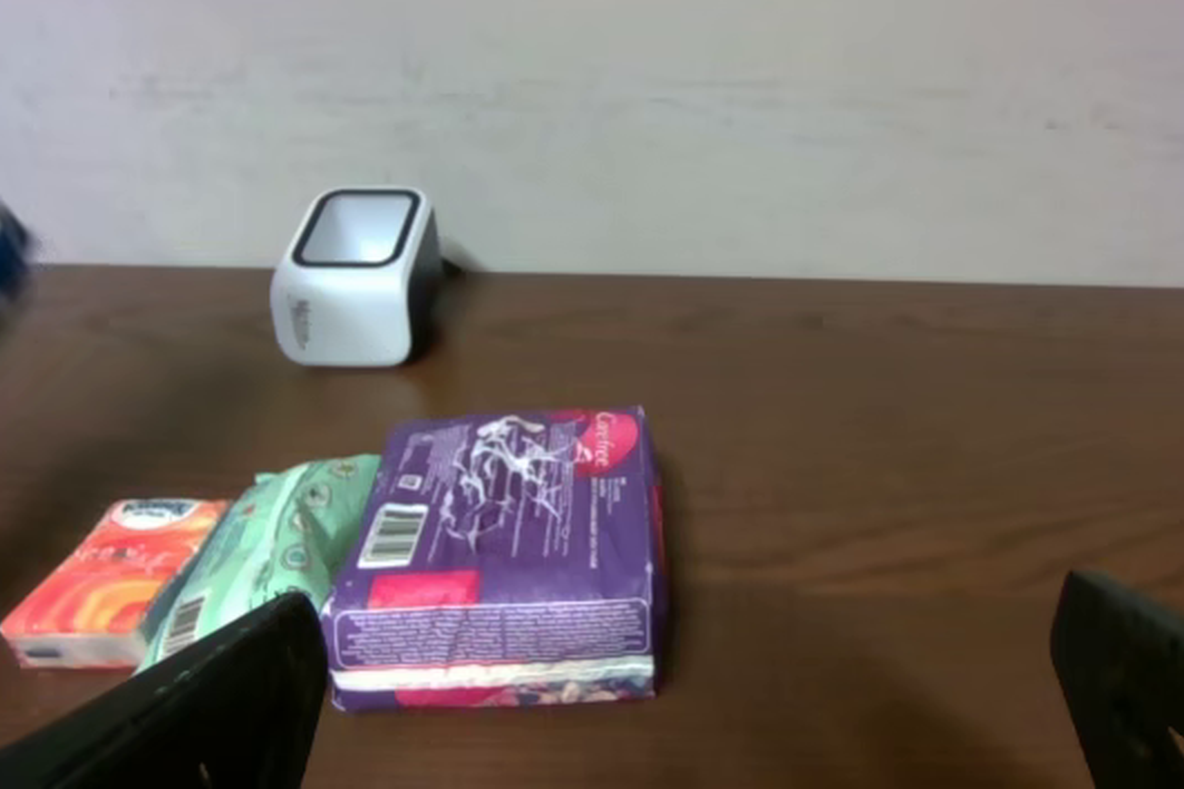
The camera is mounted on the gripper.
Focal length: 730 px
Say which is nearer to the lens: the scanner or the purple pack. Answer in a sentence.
The purple pack is closer to the camera.
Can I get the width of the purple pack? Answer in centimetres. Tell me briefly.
Around 11.3 centimetres, I'd say.
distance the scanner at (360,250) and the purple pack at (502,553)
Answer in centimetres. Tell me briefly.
Straight line: 29.8 centimetres.
